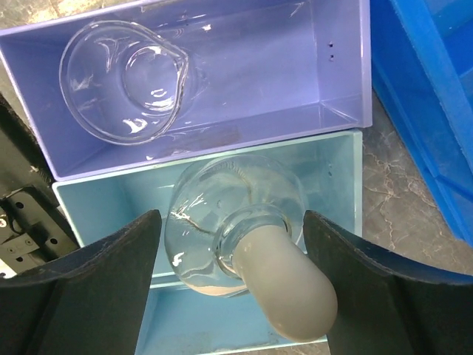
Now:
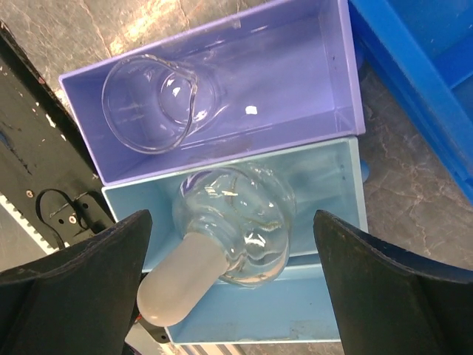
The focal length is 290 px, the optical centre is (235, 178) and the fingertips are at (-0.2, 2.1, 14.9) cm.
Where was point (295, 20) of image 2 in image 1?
[286, 1]
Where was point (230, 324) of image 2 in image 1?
[204, 333]
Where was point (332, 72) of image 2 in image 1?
[322, 62]
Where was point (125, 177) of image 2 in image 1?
[84, 171]
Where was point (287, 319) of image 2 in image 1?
[265, 324]
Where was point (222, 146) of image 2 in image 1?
[201, 136]
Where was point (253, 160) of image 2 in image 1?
[250, 152]
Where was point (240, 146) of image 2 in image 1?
[227, 136]
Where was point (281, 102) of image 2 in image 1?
[265, 91]
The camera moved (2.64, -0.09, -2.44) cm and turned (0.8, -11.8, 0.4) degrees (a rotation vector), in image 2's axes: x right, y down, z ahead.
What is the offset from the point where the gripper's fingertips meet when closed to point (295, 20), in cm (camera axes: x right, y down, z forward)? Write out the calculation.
Same point in image 1: (286, 1)
Lens distortion: small
Corrected for the turn = (286, 1) rotated by (-0.8, 11.8, -0.4) degrees = (349, -4)
Disparity in x = 349 - 295 = 54 px
Pixels from centre = 349 - 235 = 114 px
Depth = (focal length · move right - pixels from centre · move ahead) / disparity = (290 · 2.64 - 114 · (-2.44)) / 54 = (765.6 - (-278.16)) / 54 = 1043.76 / 54 = 19.3 cm
Right of the camera = (x - centre x) · depth / focal length = (295 - 235) · 19.3 / 290 = 4.0 cm
Down from the camera = (y - centre y) · depth / focal length = (20 - 178) · 19.3 / 290 = -10.5 cm
From the fingertips = (right, down, depth) - fingertips = (4.0, -10.5, 19.3) - (-0.2, 2.1, 14.9) = (4.2, -12.6, 4.4) cm
Between the fingers? no
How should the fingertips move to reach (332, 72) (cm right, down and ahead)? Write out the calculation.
Same point in image 1: (322, 62)
Lens distortion: small
Corrected for the turn = (322, 62) rotated by (-0.8, 11.8, -0.4) degrees = (391, 56)
Disparity in x = 391 - 332 = 59 px
Pixels from centre = 391 - 235 = 156 px
Depth = (focal length · move right - pixels from centre · move ahead) / disparity = (290 · 2.64 - 156 · (-2.44)) / 59 = (765.6 - (-380.64)) / 59 = 1146.24 / 59 = 19.4 cm
Right of the camera = (x - centre x) · depth / focal length = (332 - 235) · 19.4 / 290 = 6.5 cm
Down from the camera = (y - centre y) · depth / focal length = (72 - 178) · 19.4 / 290 = -7.1 cm
From the fingertips = (right, down, depth) - fingertips = (6.5, -7.1, 19.4) - (-0.2, 2.1, 14.9) = (6.7, -9.2, 4.5) cm
Between the fingers? no
